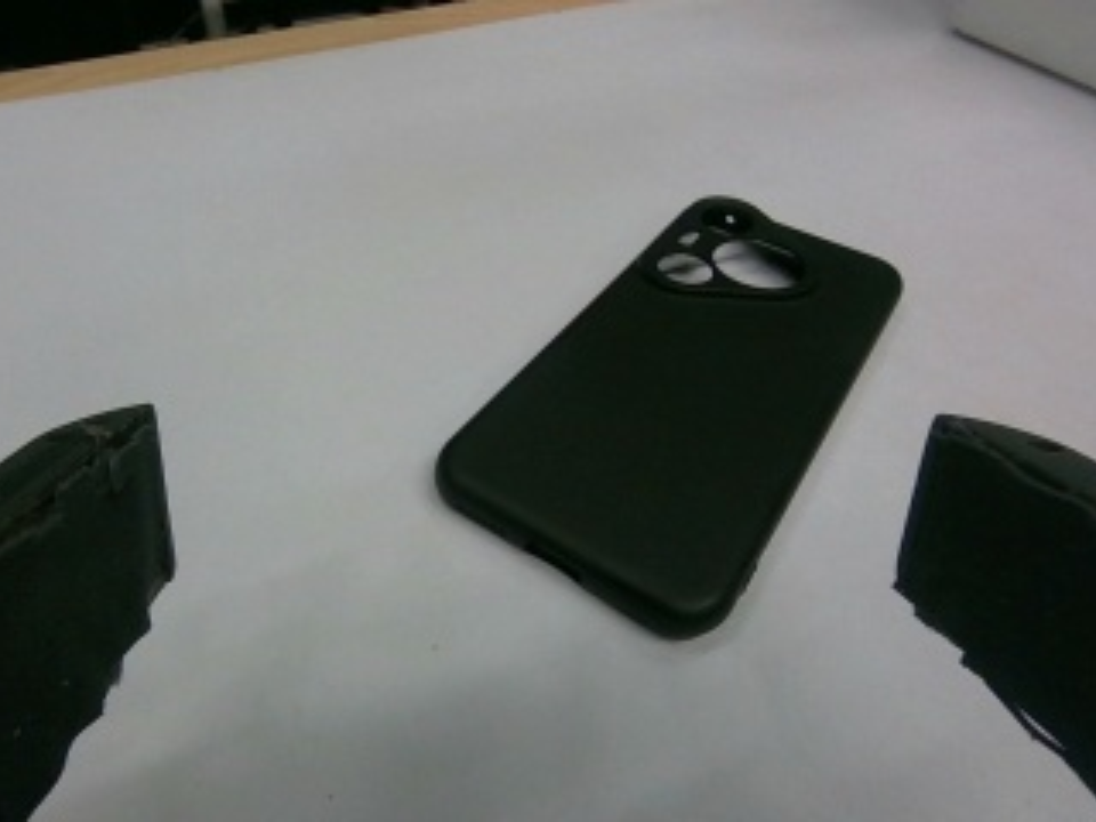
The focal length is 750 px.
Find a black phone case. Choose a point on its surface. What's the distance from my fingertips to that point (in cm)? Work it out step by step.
Where the fingertips would meet: at (529, 461), depth ≈ 11.4 cm
Black phone case: at (628, 460), depth ≈ 18.5 cm
Ahead = object depth - fingertip depth = 18.5 - 11.4 = 7.1 cm
Right of the fingertips ≈ 3.1 cm
Down from the fingertips ≈ 0.5 cm
Straight-line distance = sqrt(ahead^2 + right^2 + down^2) = sqrt(7.1^2 + 3.1^2 + 0.5^2) = 7.8 cm
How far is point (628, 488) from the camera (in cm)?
17.9
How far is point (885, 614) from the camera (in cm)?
16.7
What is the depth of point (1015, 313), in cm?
24.4
